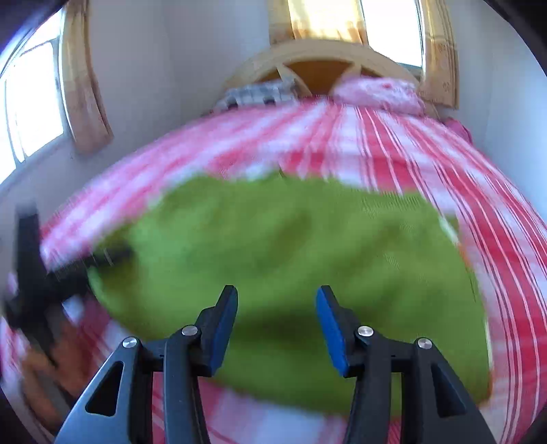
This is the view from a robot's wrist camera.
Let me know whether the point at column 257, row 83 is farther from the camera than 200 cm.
No.
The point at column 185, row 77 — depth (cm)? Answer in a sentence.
The range from the camera to the point at column 185, row 77 is 146 cm.
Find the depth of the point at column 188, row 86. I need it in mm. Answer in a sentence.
Relative to the camera, the point at column 188, row 86 sits at a depth of 1519 mm.
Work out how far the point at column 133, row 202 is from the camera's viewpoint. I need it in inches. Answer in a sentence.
Along the camera's viewing axis, the point at column 133, row 202 is 13 in out.
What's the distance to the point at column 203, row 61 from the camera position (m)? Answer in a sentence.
The point at column 203, row 61 is at a depth of 1.32 m.
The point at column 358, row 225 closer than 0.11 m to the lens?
No.
